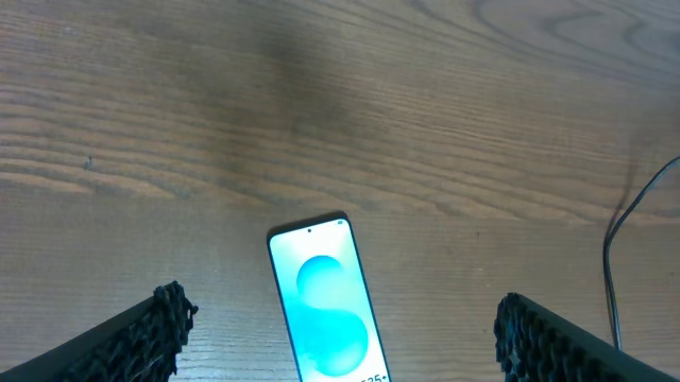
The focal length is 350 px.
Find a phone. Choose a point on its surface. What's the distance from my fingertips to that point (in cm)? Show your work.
Where the fingertips would meet: at (339, 313), depth ≈ 9.5 cm
Phone: at (338, 354), depth ≈ 29.0 cm
Forward = object depth - fingertip depth = 29.0 - 9.5 = 19.5 cm
Right of the fingertips ≈ -0.3 cm
Down from the fingertips ≈ 10.4 cm
Straight-line distance = √(forward² + right² + down²) = √(19.5² + (-0.3)² + 10.4²) = 22.1 cm
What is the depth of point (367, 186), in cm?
33.0
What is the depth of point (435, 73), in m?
0.372
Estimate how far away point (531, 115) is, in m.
0.399
